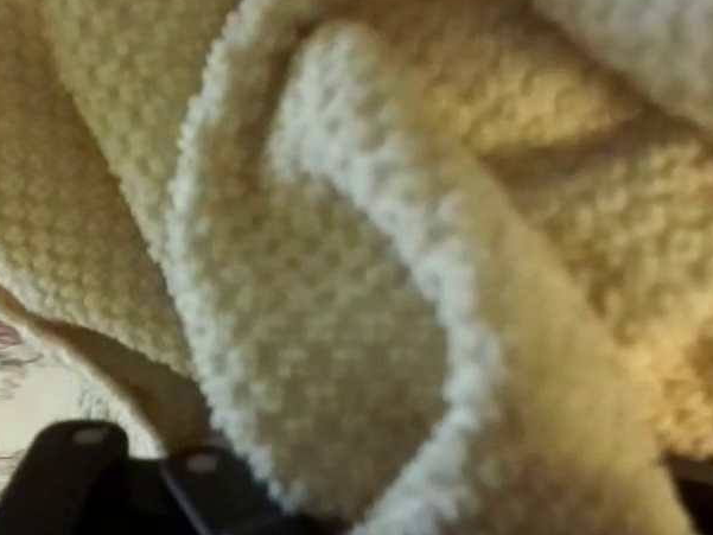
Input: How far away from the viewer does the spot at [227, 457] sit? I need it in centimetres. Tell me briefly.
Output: Estimated at 11.4 centimeters.
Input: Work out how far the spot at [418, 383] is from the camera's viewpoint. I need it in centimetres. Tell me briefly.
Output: 9.5 centimeters.
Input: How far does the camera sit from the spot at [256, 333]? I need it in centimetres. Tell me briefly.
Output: Roughly 10.2 centimeters.
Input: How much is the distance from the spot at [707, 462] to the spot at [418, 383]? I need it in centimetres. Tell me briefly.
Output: Approximately 4.7 centimeters.
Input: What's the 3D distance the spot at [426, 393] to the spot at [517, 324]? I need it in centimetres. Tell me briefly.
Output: About 1.3 centimeters apart.
